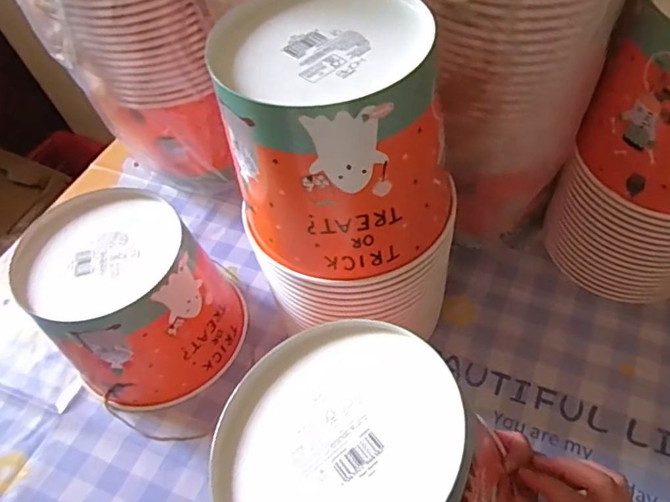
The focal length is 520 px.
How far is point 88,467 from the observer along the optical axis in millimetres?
457

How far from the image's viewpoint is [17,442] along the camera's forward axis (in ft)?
1.57

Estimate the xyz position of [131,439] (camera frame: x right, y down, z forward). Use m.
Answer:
(-0.178, 0.169, 0.471)

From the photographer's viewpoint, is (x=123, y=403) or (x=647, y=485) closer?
(x=647, y=485)

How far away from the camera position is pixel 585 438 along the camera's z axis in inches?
16.55

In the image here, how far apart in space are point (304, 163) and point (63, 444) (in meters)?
0.36

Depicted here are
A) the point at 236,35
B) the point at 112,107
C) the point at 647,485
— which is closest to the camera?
the point at 236,35

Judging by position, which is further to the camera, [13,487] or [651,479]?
[13,487]

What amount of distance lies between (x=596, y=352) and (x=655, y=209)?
0.15 m

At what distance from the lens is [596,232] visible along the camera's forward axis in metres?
0.47

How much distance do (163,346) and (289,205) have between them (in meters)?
0.19

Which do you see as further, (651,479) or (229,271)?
(229,271)

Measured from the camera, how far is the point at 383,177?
306 millimetres

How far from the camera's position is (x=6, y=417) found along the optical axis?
0.50 meters

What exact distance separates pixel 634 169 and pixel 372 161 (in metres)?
0.24

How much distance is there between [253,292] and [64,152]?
76.1 centimetres

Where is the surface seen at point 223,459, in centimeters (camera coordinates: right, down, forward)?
(-5.8, 10.9, 27.1)

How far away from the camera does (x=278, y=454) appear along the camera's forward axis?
266 millimetres

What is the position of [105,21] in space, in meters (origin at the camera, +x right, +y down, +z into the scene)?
(-0.190, -0.191, 0.475)

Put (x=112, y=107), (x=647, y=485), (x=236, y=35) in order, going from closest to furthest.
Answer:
(x=236, y=35) < (x=647, y=485) < (x=112, y=107)

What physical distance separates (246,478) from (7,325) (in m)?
0.41

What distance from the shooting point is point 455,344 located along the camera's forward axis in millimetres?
487

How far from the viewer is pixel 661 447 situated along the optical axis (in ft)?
1.34
